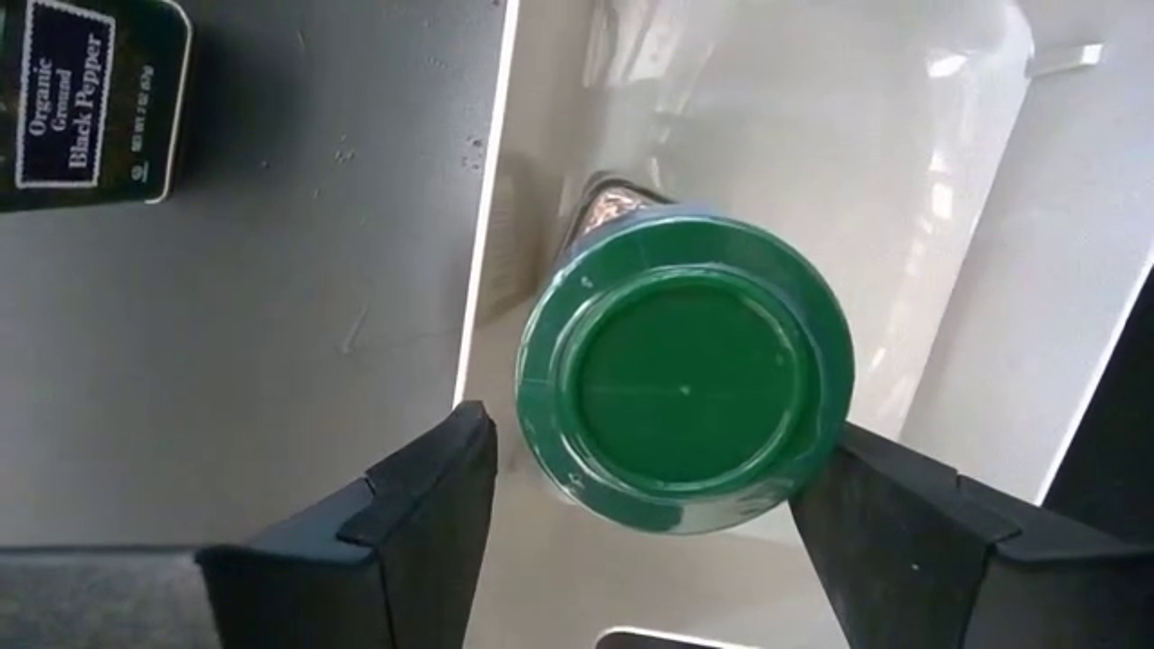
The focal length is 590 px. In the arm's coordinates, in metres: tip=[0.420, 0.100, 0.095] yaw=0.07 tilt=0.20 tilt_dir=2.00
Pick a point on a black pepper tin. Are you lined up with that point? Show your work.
Black pepper tin: at (91, 100)
Spot straight below the gripper: (636, 431)
Offset right in the picture ≈ -0.134 m
Offset up in the picture ≈ 0.070 m
Picture right, in the arm's axes = (cos(yaw), sin(yaw)) = (cos(0.07), sin(0.07)) = (0.998, 0.070)
Picture up, in the arm's axes = (-sin(yaw), cos(yaw)) = (-0.070, 0.998)
Move = offset right · picture right + offset up · picture up = -0.134 · (0.998, 0.070) + 0.070 · (-0.070, 0.998) = (-0.139, 0.060) m
Goal = tip + move = (0.420, 0.100) + (-0.139, 0.060) = (0.281, 0.160) m
Distance to move = √((-0.139)² + 0.060²) = 0.151 m
Lined up (within 0.02 m)? 0.151 ≥ 0.02, so no
